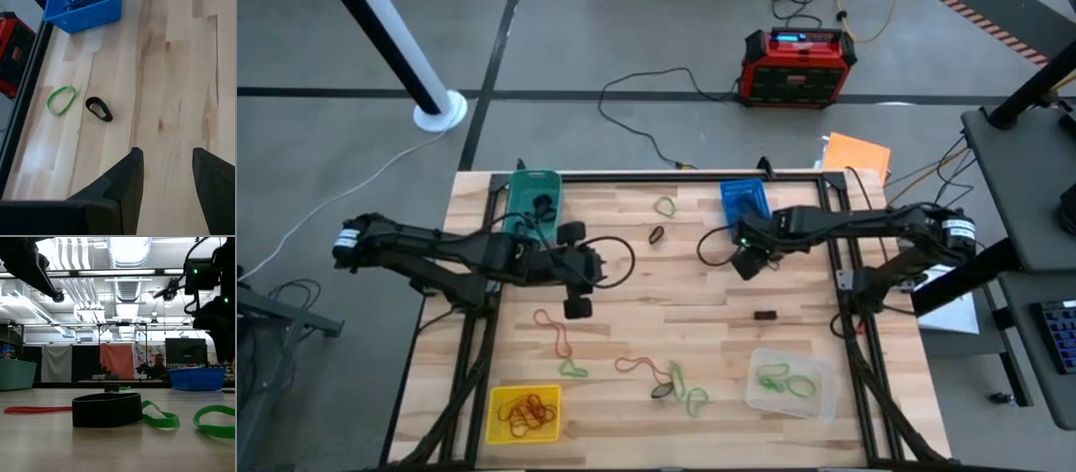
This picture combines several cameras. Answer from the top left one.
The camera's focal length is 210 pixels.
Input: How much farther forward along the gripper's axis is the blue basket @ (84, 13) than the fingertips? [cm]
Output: I'd say 34.2 centimeters.
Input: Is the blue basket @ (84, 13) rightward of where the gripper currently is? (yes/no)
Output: No.
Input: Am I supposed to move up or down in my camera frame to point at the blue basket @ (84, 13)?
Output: Up, toward the blue basket @ (84, 13).
